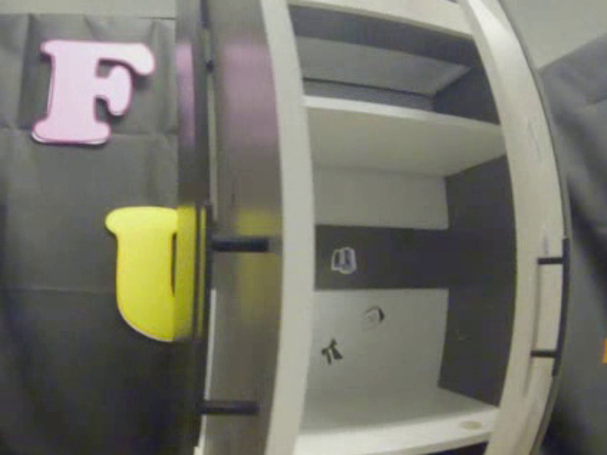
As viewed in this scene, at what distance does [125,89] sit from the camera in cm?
100.8

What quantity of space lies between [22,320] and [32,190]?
1.086ft

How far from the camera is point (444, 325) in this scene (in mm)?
895

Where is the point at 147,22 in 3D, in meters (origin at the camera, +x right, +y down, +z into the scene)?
(-0.369, -0.648, 1.100)

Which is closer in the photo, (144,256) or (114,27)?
(144,256)

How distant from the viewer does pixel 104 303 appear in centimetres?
87.8

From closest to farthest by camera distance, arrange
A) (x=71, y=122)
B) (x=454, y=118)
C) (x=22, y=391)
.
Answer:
(x=454, y=118) < (x=22, y=391) < (x=71, y=122)

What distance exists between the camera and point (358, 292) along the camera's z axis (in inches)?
32.75

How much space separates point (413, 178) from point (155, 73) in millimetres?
674

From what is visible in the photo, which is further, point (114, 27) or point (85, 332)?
point (114, 27)

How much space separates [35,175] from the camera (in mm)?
867

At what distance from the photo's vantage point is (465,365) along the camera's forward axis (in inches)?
31.41

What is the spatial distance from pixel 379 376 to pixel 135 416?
521mm

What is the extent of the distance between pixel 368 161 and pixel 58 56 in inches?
31.39

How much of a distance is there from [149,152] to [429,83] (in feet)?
2.13

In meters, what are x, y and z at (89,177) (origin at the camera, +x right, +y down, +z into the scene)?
(-0.464, -0.131, 0.923)

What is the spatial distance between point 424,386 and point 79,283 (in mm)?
762

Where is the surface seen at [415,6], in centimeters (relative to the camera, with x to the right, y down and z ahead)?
(21.5, -36.8, 62.9)

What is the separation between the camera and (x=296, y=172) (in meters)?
0.25

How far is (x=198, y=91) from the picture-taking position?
1.588 ft

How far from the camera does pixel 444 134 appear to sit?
0.66 meters

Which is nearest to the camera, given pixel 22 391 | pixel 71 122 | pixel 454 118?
pixel 454 118
